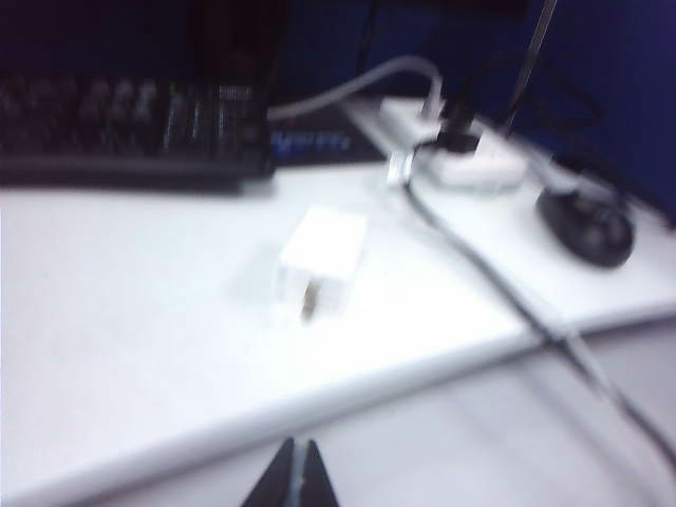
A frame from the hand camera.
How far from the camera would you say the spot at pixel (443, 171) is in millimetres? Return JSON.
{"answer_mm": 444}
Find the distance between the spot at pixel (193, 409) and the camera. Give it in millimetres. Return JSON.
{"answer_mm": 214}
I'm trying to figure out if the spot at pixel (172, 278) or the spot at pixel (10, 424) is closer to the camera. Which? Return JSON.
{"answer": "spot at pixel (10, 424)"}
